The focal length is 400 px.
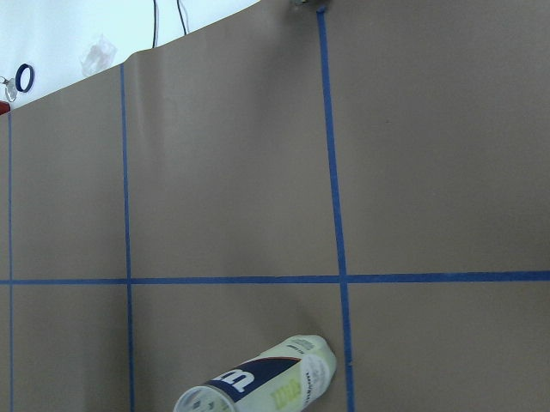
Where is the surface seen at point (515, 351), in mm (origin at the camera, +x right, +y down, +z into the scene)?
(245, 150, 403)

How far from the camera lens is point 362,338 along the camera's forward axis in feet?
1.587

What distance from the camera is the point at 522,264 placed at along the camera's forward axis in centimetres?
40.2

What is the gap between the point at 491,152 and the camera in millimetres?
421

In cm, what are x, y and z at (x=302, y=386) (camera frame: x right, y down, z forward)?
(2.9, 19.0, 41.4)

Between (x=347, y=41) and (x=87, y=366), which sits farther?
(x=87, y=366)

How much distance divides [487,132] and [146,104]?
0.537 metres

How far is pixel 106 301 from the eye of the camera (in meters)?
0.728

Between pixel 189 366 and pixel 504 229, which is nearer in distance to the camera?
pixel 504 229

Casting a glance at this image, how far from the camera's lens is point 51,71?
1033 mm

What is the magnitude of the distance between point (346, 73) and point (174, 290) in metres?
0.424

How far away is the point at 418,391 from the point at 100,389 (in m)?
0.571

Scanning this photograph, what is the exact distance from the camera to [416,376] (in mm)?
450

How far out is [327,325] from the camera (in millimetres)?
507

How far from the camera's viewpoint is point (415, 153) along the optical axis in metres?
0.460

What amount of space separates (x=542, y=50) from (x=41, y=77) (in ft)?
3.689

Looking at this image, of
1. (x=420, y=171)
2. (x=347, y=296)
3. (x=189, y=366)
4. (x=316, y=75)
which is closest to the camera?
(x=420, y=171)

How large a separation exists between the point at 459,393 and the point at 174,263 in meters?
0.439

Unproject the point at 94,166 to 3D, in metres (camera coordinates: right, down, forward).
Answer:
(-0.347, -0.074, 0.763)

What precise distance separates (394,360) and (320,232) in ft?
0.575

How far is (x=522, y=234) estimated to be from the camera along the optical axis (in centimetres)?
40.3

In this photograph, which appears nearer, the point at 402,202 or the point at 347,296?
the point at 402,202

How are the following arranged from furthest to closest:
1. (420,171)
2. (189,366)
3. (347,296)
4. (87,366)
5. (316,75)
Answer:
(87,366) → (189,366) → (316,75) → (347,296) → (420,171)
